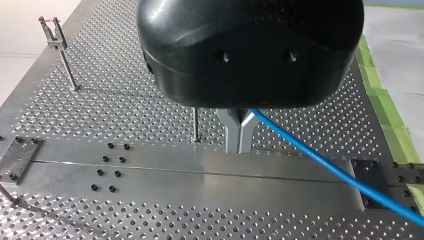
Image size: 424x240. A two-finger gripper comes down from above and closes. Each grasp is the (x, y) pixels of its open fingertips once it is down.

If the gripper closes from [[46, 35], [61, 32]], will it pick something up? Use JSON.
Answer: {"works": false, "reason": "too_narrow"}

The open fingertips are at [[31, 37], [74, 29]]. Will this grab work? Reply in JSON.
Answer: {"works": true}

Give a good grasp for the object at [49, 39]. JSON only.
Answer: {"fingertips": [[36, 34], [69, 29]]}

